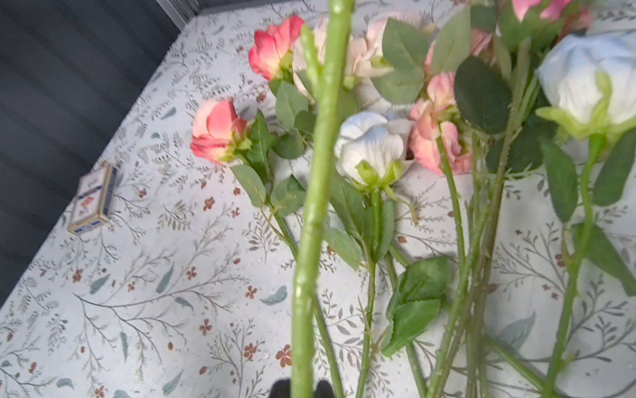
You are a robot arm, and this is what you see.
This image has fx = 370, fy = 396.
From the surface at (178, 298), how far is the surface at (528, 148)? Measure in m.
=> 0.340 m or so.
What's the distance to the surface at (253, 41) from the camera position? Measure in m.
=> Around 0.557 m.
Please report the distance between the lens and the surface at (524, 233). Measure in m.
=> About 0.276 m.
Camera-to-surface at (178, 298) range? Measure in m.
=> About 0.382 m.
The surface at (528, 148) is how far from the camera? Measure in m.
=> Somewhere near 0.258 m.
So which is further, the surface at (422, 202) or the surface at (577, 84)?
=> The surface at (422, 202) is farther.
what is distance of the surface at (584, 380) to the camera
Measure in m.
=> 0.226 m or so.
